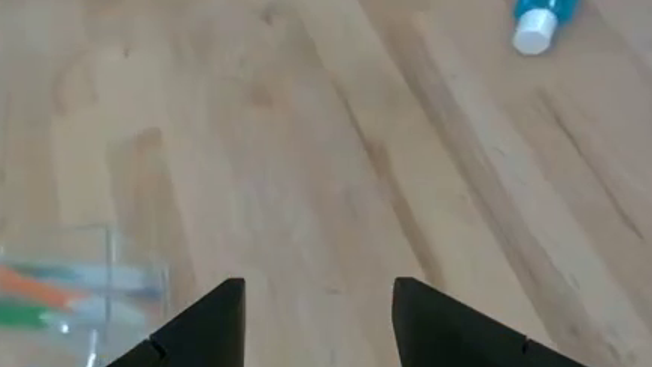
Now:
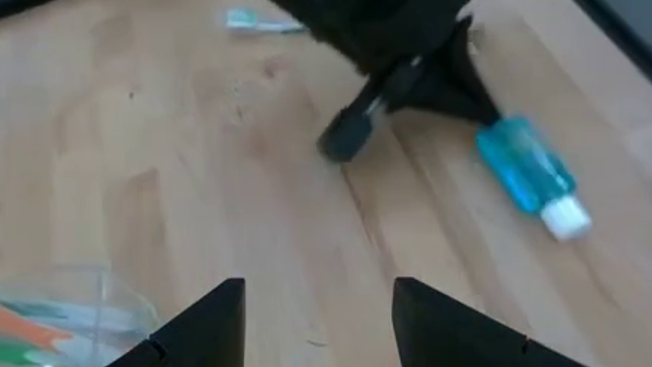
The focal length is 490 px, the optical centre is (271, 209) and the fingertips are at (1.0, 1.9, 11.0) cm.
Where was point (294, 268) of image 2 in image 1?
[304, 215]
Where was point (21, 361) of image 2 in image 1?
[37, 323]
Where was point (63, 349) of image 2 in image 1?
[78, 309]
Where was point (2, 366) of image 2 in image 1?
[18, 328]
